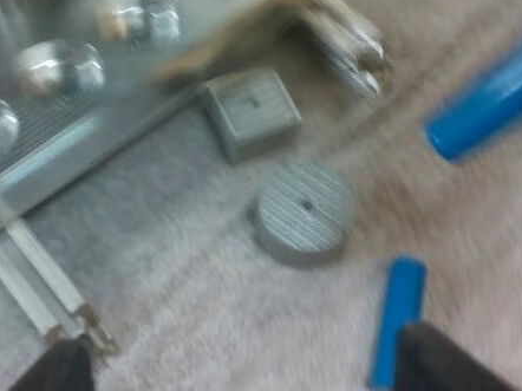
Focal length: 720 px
The breadth of the small metal block near (252, 110) is about 4.2 cm.
